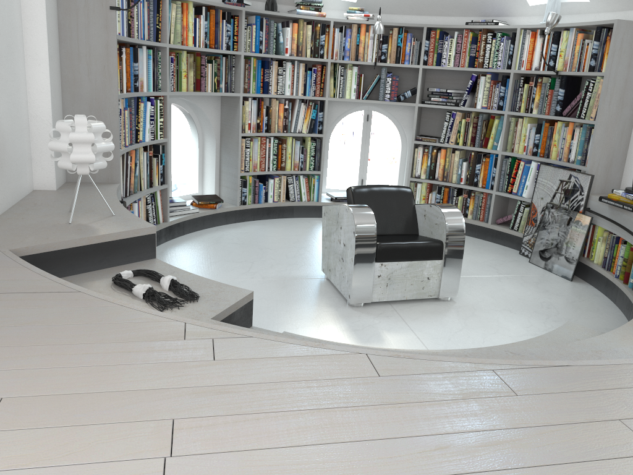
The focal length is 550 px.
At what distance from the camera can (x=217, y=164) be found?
564 cm

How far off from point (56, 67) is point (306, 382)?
2865 millimetres

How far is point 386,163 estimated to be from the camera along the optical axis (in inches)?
1264

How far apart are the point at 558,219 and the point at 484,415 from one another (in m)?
3.72

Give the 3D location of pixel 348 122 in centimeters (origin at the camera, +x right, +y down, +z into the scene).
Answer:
(183, -559, 3098)

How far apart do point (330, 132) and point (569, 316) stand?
3.37 metres

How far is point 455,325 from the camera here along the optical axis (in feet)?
11.5

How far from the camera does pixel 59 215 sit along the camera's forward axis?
9.41 feet

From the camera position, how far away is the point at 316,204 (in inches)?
233

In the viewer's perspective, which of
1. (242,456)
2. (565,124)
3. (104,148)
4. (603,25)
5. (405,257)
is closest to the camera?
(242,456)

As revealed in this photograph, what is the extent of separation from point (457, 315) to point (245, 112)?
2883mm

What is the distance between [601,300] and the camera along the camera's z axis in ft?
13.5

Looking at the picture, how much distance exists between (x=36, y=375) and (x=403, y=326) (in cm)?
242

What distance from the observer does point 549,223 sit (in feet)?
15.6

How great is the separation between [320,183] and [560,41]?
8.61 ft

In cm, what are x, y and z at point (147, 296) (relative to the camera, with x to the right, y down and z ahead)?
(-72, 32, 232)

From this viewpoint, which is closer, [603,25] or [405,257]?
[405,257]

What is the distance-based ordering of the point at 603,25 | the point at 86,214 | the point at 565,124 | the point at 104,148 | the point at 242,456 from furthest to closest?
the point at 565,124 > the point at 603,25 > the point at 86,214 > the point at 104,148 > the point at 242,456

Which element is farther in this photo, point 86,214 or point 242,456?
point 86,214

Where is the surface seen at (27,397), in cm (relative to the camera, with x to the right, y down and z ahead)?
(-69, 42, 132)

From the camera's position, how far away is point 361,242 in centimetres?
356

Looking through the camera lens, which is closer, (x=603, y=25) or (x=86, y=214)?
(x=86, y=214)

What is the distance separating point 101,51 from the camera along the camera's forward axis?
3507mm
